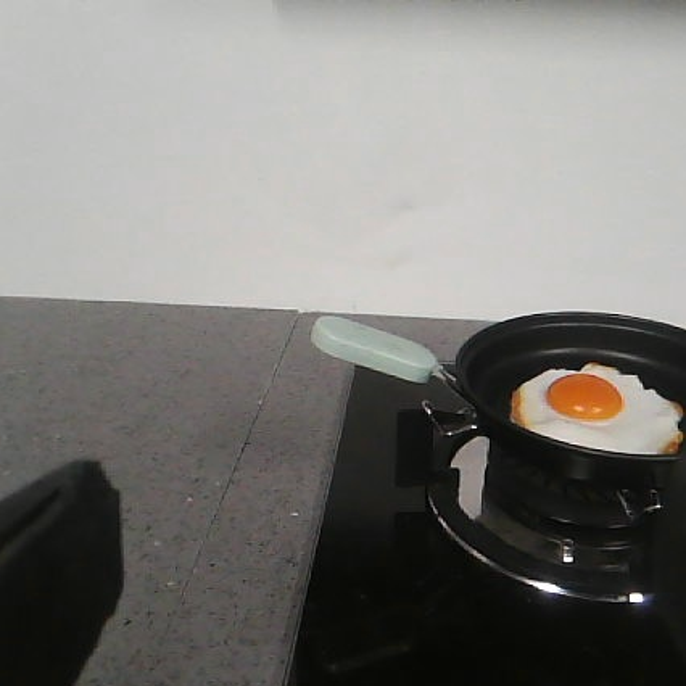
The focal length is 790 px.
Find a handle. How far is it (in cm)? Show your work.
Position in the image: (359, 345)
Edge pixels: (313, 329), (437, 370)
Span in pixels = √((437 − 313)² + (370 − 329)²) = 131 px
Actual span ≈ 6.6 cm
Distance = focal length × actual span ÷ span in pixels = 790 × 6.6 ÷ 131 = 39.8 cm
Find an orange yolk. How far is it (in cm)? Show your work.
Position in the image: (582, 395)
Edge pixels: (548, 396), (620, 396)
Span in pixels = 620 − 548 = 72 px
Actual span ≈ 3.8 cm
Distance = focal length × actual span ÷ span in pixels = 790 × 3.8 ÷ 72 = 41.7 cm
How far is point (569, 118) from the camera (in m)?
0.63
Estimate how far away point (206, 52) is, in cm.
61.3
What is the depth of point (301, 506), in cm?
45.7
